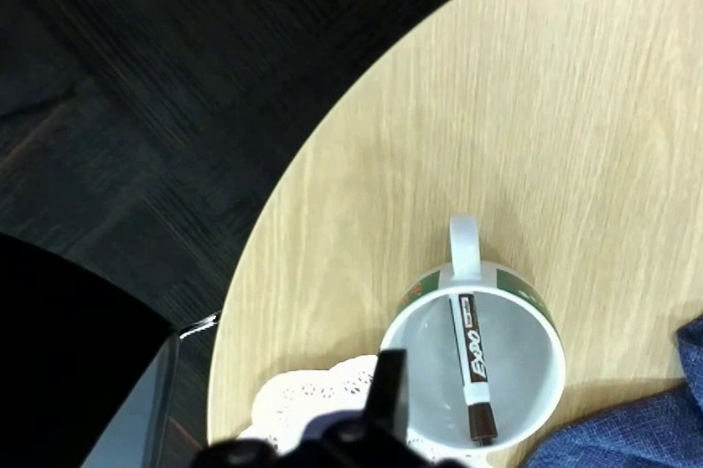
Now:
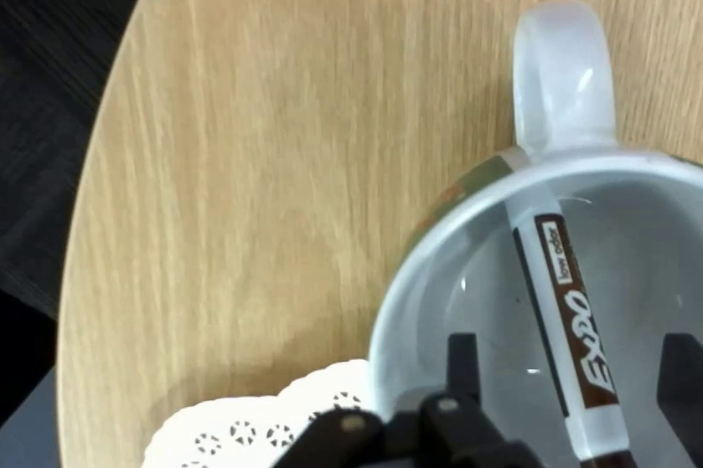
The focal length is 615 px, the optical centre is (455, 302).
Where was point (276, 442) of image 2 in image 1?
[325, 396]
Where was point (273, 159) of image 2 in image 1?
[337, 254]
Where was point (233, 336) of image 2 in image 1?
[307, 339]
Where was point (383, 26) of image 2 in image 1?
[394, 198]
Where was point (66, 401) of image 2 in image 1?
[216, 368]
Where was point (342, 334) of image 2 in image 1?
[364, 341]
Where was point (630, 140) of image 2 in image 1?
[512, 256]
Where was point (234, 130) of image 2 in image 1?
[319, 239]
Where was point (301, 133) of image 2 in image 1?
[351, 243]
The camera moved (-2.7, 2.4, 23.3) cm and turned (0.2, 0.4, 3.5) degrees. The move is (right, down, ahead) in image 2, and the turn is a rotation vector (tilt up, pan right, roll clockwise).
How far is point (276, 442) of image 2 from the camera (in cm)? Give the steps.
In image 1: (325, 396)
Lens distortion: small
With the camera's turn undone = (325, 396) rotated by (-0.2, -0.4, -3.5) degrees = (326, 406)
Disparity in x = 326 - 276 = 50 px
Pixels from centre = 326 - 455 = -129 px
Depth = (focal length * move right - pixels from centre * move ahead) / disparity = (615 * (-2.7) - (-129) * 23.3) / 50 = (-1660.5 - (-3005.7)) / 50 = 1345.2 / 50 = 26.9 cm
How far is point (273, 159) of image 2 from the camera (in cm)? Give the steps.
In image 1: (337, 254)
Lens distortion: small
With the camera's turn undone = (337, 254) rotated by (-0.2, -0.4, -3.5) degrees = (330, 264)
Disparity in y = 264 - 159 = 105 px
Pixels from centre = 264 - 302 = -38 px
Depth = (focal length * move down - pixels from centre * move ahead) / disparity = (615 * 2.4 - (-38) * 23.3) / 105 = (1476 - (-885.4)) / 105 = 2361.4 / 105 = 22.5 cm
